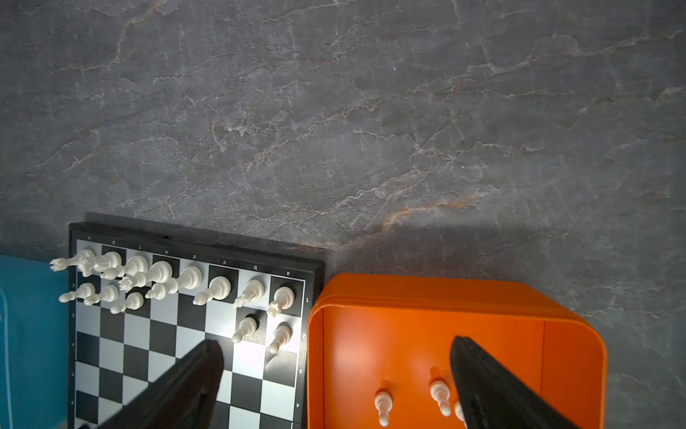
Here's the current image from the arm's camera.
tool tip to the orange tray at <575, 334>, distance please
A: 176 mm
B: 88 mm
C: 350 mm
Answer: A
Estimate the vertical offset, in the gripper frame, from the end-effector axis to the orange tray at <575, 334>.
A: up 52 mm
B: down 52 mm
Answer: B
